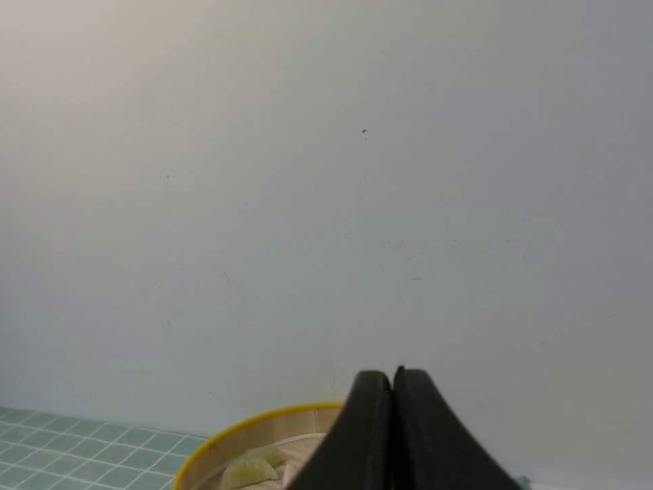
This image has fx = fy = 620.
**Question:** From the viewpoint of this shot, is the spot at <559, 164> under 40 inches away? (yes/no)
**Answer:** yes

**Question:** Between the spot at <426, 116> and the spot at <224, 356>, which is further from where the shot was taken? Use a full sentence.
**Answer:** Between the spot at <426, 116> and the spot at <224, 356>, the one that lies farther from the camera is the spot at <224, 356>.

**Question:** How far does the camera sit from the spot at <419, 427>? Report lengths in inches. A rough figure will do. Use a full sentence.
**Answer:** Seen from the camera, the spot at <419, 427> lies at a depth of 4 inches.

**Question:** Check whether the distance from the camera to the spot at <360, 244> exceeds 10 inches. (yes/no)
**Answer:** yes

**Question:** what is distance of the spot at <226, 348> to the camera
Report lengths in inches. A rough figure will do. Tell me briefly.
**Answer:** The depth of the spot at <226, 348> is 26 inches.

